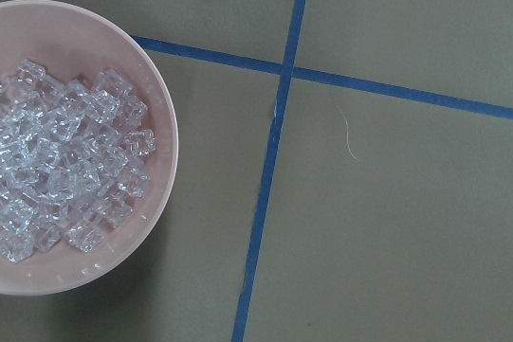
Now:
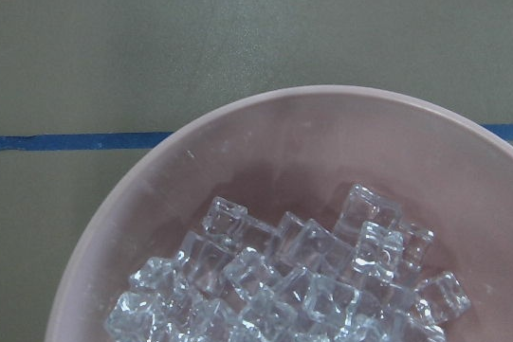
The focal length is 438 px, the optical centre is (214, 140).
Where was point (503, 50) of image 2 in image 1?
[258, 7]
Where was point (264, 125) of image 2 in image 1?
[36, 18]
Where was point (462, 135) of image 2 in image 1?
[131, 45]
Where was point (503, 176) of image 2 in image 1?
[151, 73]
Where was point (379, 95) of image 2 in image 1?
[91, 13]
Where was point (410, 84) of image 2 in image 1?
[188, 16]
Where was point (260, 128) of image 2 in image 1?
[34, 19]
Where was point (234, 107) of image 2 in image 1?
[10, 3]
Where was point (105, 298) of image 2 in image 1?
out of view
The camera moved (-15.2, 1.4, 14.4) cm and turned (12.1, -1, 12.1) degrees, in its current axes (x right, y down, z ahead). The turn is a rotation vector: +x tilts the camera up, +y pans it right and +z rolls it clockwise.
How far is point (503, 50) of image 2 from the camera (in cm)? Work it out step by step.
In image 1: (258, 7)
Lens distortion: small
With the camera's turn undone = (258, 7) rotated by (-12.1, 1, -12.1) degrees = (245, 96)
Shift in x = 245 - 503 = -258 px
Pixels from centre = 245 - 214 = 31 px
Depth = (focal length * move right - pixels from centre * move ahead) / shift = (438 * (-15.2) - 31 * 14.4) / (-258) = (-6657.6 - 446.4) / (-258) = -7104 / (-258) = 27.5 cm
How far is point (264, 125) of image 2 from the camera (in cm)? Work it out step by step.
In image 1: (36, 18)
Lens distortion: small
With the camera's turn undone = (36, 18) rotated by (-12.1, 1, -12.1) degrees = (38, 151)
Shift in x = 38 - 264 = -226 px
Pixels from centre = 38 - 214 = -176 px
Depth = (focal length * move right - pixels from centre * move ahead) / shift = (438 * (-15.2) - (-176) * 14.4) / (-226) = (-6657.6 - (-2534.4)) / (-226) = -4123.2 / (-226) = 18.2 cm
